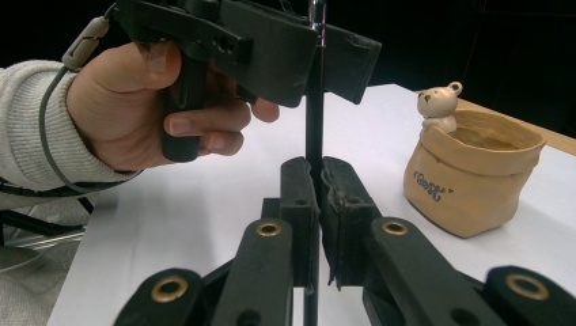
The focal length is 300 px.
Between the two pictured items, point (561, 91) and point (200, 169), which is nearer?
point (200, 169)

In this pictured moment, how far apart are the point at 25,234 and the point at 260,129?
4.873ft

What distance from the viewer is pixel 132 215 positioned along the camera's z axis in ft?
0.841

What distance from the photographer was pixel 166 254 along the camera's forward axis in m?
0.217

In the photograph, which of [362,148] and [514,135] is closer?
[514,135]

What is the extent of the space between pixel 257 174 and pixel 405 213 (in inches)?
5.87

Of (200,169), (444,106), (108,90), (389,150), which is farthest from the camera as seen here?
(389,150)

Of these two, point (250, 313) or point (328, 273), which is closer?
point (250, 313)

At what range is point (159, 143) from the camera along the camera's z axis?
8.23 inches

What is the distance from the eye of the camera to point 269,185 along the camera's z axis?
29.5 centimetres

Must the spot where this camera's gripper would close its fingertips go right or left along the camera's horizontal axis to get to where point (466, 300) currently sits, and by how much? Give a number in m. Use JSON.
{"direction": "right", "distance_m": 0.019}

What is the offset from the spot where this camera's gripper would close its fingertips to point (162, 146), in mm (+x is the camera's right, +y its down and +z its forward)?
(-97, -18, 96)

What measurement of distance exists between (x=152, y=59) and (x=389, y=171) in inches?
9.85

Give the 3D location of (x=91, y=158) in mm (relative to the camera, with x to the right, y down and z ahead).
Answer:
(-128, -3, 191)

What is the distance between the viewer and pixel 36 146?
0.599 ft

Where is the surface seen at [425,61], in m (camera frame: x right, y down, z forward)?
(0.611, -0.446, 1.297)

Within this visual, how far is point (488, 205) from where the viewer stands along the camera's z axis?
0.209 meters

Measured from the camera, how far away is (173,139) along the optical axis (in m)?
0.200

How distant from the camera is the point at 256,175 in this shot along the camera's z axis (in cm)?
31.1

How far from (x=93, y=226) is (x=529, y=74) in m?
1.615

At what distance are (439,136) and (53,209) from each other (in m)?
1.784

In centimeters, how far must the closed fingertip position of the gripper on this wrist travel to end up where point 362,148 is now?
26.1

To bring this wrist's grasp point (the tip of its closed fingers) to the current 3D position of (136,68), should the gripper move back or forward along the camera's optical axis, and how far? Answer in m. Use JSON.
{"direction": "forward", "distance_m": 0.034}

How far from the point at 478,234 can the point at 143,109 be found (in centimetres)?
26.0

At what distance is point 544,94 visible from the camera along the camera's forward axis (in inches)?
49.02

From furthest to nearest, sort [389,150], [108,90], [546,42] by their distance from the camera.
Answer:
[546,42] → [389,150] → [108,90]

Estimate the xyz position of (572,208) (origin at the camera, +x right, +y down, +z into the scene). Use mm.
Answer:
(247, 40, 254)
